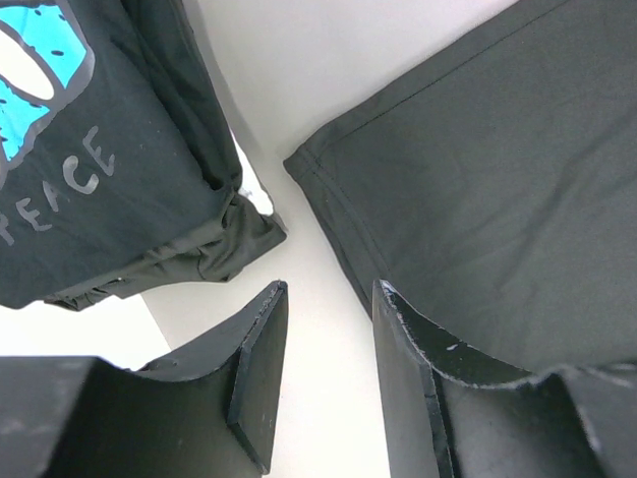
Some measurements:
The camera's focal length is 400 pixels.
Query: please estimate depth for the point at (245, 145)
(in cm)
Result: Roughly 28.2 cm from the viewpoint.
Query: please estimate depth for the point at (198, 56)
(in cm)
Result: Roughly 24.7 cm from the viewpoint.
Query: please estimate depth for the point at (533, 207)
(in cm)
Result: Roughly 22.7 cm from the viewpoint.
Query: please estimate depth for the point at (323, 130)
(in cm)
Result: Roughly 25.4 cm from the viewpoint.
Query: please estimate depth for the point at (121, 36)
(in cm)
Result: Roughly 20.0 cm from the viewpoint.
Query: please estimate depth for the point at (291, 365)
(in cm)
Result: Roughly 31.7 cm from the viewpoint.
